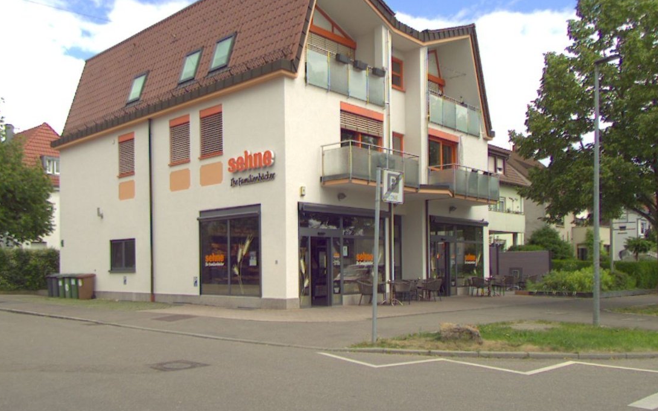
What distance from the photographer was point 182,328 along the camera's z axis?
13.5 m

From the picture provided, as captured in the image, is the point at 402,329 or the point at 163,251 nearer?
the point at 402,329

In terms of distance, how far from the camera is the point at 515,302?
20.5 metres

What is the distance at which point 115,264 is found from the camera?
23573 mm

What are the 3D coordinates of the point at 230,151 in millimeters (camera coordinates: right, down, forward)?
(-3201, -1666, 19206)

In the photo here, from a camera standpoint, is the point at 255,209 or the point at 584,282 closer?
the point at 255,209

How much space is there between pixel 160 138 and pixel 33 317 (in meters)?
7.85

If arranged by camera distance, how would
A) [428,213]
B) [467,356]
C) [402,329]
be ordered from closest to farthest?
[467,356] < [402,329] < [428,213]

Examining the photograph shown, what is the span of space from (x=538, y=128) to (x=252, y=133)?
9.19 meters

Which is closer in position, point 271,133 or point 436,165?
point 271,133

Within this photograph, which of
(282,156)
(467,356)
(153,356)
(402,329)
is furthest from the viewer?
(282,156)

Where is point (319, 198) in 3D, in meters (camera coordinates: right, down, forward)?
(-0.32, -0.19, 18.64)

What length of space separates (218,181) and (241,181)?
118 centimetres

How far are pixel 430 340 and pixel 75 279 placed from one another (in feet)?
59.9

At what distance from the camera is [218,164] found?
19549 mm

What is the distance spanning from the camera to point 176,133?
21.2m

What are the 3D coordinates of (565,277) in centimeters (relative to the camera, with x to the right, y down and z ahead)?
(969, 294, 2629)

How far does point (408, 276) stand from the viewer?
23623mm

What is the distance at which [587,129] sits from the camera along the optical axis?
72.9ft

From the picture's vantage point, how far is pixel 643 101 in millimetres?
19611

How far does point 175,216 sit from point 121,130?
5063 millimetres

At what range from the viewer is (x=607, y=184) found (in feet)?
61.4

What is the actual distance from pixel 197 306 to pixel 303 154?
5.57 metres
